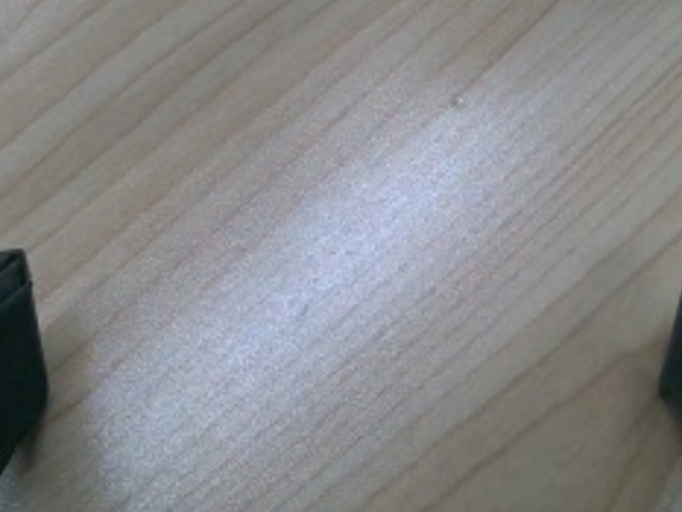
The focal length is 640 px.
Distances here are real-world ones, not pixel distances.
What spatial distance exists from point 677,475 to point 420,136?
0.07 metres

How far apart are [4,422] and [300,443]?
40mm

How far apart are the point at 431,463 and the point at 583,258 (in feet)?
0.14

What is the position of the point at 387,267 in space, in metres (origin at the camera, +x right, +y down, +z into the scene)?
(0.008, 0.002, 0.105)

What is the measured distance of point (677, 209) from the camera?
0.11m

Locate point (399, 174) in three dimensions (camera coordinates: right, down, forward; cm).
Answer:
(1.0, -1.4, 11.3)

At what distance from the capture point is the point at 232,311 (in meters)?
0.10

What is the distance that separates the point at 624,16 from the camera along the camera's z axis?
132 mm

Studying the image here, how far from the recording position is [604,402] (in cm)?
9.7

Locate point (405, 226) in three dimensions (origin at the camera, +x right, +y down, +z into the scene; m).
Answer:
(0.011, -0.005, 0.108)

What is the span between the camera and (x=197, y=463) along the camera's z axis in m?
0.09

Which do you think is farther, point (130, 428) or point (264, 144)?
point (264, 144)

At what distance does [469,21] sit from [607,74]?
0.093ft

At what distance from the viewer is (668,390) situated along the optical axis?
96mm

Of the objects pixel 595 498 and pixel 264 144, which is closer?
pixel 595 498

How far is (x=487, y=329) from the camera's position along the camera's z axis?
0.10m

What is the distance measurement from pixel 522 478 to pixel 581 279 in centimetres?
3.4

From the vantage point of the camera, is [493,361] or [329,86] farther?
[329,86]

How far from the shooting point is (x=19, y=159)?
0.358 feet

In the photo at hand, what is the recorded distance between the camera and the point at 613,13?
0.13 metres

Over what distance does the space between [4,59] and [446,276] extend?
0.09 metres
